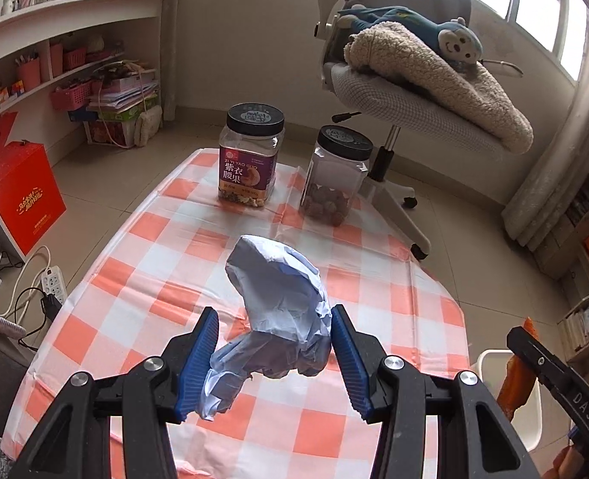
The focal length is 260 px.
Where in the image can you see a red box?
(19, 187)

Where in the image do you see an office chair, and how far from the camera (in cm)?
(400, 106), 41.5 cm

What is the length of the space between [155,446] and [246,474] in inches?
9.87

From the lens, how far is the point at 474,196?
1260 mm

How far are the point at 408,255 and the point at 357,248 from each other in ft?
0.340

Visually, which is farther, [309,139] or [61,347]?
[309,139]

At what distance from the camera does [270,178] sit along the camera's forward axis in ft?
1.426

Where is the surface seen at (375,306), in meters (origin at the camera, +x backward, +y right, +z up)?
(-0.377, 0.123, -0.100)

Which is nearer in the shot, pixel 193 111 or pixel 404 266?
pixel 404 266

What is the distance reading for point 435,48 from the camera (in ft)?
1.349

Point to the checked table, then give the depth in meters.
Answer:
(365,303), 0.378 meters

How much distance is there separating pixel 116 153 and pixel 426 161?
1.529m

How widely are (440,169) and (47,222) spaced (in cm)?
177.9

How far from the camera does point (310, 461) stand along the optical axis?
0.701ft

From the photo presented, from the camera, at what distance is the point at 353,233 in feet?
1.561

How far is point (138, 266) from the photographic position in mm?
337

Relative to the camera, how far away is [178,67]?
1.028m

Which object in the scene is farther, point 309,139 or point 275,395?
point 309,139

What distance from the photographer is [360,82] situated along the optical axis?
16.74 inches

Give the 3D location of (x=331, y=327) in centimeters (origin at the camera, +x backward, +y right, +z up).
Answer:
(-10.5, 1.6, -3.6)
